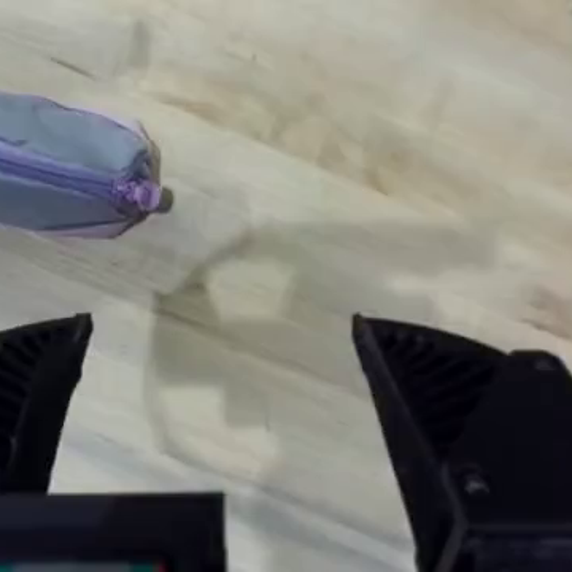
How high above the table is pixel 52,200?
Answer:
7.3 centimeters
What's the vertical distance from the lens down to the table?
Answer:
40.4 centimeters
